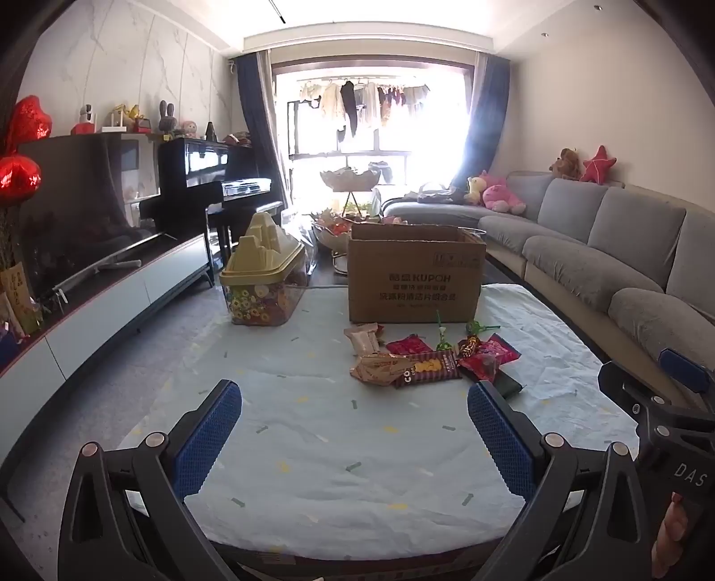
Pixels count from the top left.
How far is the open cardboard box at [416, 273] away from the surface at [453, 511]? A rough figure will do.
=> 35 centimeters
I want the one farther from the camera, the open cardboard box at [416, 273] or the pale blue tablecloth at [340, 447].
=> the open cardboard box
i need the depth for the gold castle lid at [264, 277]
A rough figure will do.
=> 44 centimeters
Depth of the surface at [241, 362] from the viewer? A rough figure will do.
=> 38 centimeters
So how far away from us is the surface at [453, 511] in this picture? A rough figure will do.
=> 18 centimeters
distance from the pale blue tablecloth at [340, 447] to the surface at [553, 397]? A rough figure will do.
=> 28 centimeters
Depth to the surface at [553, 397], please. A rough figure will do.
=> 28 centimeters
what is distance of the surface at [255, 86] to the camera
A rough figure will do.
=> 210 centimeters
